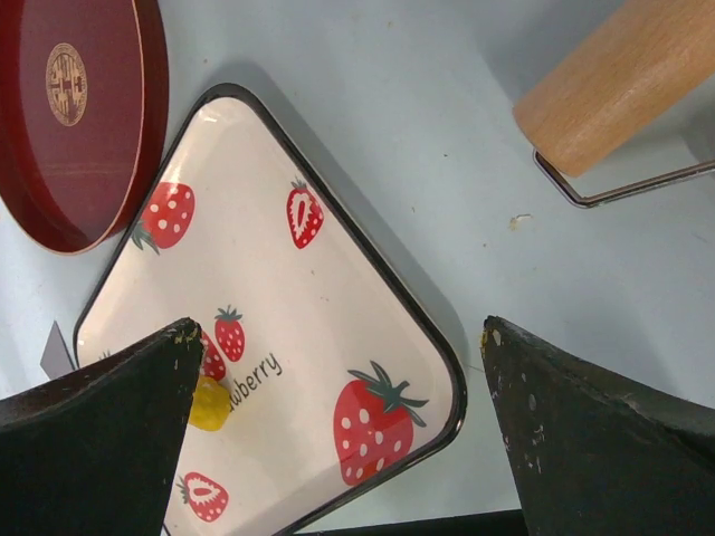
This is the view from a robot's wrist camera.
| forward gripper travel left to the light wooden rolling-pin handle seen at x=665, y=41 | 8.0 cm. |
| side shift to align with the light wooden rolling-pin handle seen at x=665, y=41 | Right: 10.9 cm. |
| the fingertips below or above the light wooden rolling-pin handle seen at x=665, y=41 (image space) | Below. |
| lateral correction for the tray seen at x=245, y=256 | Left. |
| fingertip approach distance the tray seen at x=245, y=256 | 14.1 cm. |
